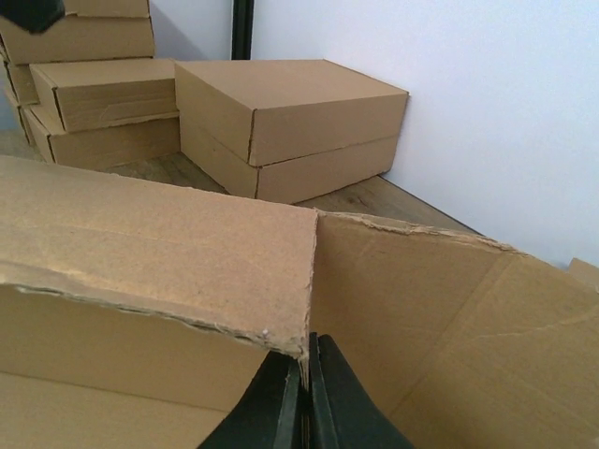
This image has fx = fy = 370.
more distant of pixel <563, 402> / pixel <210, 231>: Pixel <563, 402>.
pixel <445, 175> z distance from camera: 51.0 cm.
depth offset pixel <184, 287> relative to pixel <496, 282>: -4.7 cm.
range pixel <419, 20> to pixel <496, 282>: 46.1 cm.
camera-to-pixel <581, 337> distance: 12.3 cm.
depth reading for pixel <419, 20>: 47.5 cm.
